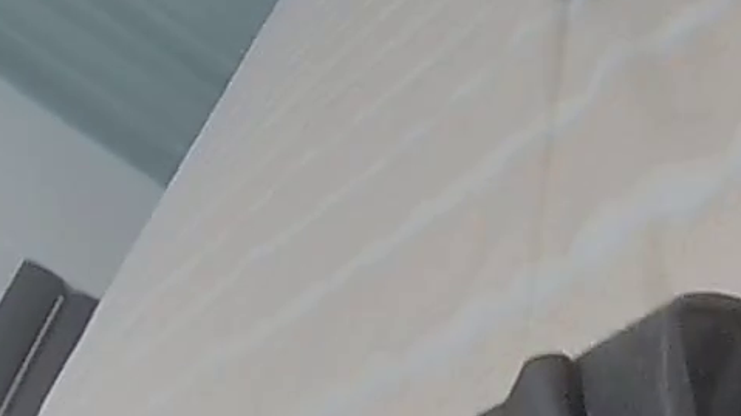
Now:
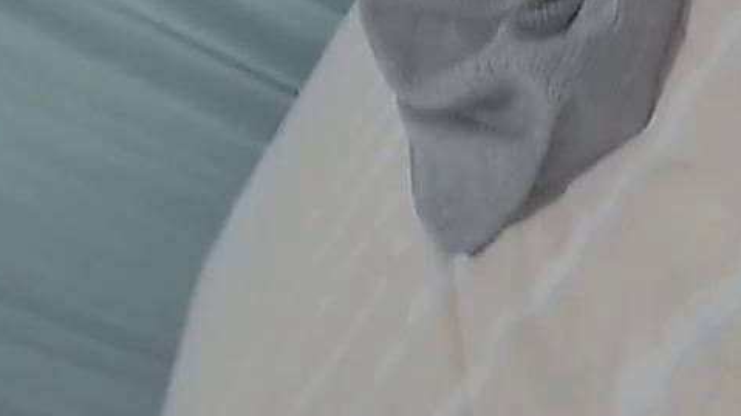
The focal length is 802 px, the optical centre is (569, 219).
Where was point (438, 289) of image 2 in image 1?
[548, 20]
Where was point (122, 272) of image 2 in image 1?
out of view
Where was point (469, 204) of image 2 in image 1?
out of view
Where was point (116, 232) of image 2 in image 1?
out of view
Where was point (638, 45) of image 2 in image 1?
out of view
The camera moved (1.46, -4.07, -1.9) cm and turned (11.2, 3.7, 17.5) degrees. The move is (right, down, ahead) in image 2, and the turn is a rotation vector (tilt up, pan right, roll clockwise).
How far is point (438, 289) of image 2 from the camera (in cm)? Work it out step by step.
Match in image 1: (548, 20)
Lens distortion: small
Corrected for the turn = (548, 20) rotated by (-11.2, -3.7, -17.5) degrees = (464, 201)
Disparity in y = 201 - 289 = -88 px
Pixels from centre = 201 - 219 = -18 px
Depth = (focal length × move down - pixels from centre × move ahead) / disparity = (802 × (-4.07) - (-18) × (-1.9)) / (-88) = (-3264.14 - 34.2) / (-88) = -3298.34 / (-88) = 37.5 cm
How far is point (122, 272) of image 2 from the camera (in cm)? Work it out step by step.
Match in image 1: out of view, so can't triangulate
Estimated depth ≈ 190.3 cm
